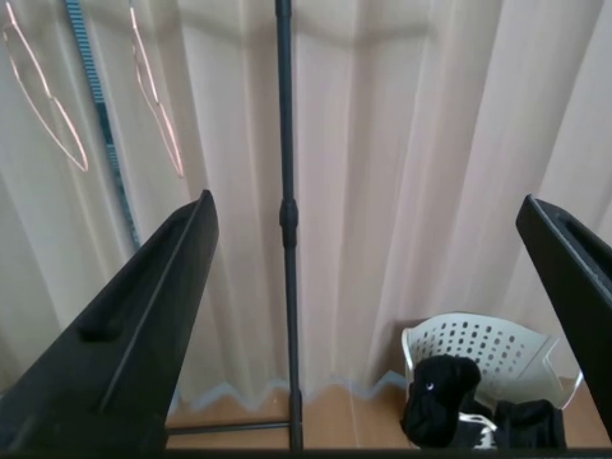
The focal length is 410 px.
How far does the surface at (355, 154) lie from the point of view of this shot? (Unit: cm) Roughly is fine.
It's 94 cm away.
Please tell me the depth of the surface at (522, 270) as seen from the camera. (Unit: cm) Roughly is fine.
The camera is 110 cm from the surface at (522, 270).
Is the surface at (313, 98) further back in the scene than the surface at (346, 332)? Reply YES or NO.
NO
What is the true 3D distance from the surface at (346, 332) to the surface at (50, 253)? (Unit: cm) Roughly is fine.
About 81 cm.
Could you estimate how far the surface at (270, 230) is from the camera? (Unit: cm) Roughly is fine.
Close to 105 cm.
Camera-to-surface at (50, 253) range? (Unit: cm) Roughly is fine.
Around 100 cm.
